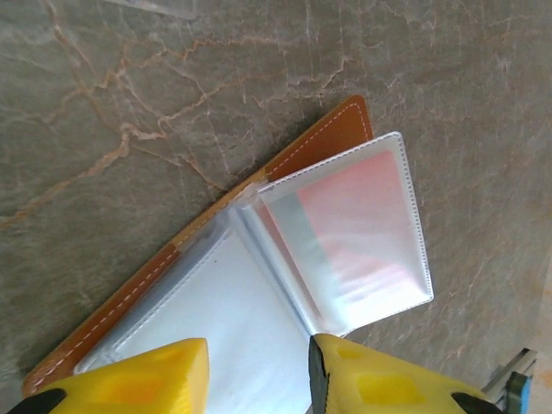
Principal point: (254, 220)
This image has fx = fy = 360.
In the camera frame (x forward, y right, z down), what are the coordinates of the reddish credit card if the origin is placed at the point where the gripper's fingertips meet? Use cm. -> [4.6, 4.0, -3.8]
